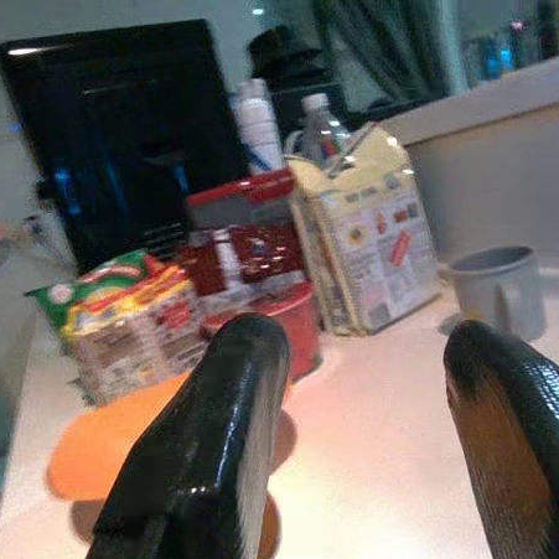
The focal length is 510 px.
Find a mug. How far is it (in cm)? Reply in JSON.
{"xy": [496, 290], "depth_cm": 44.8}
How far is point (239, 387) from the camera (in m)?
0.072
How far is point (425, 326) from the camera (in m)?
0.574
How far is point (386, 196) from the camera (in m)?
0.584
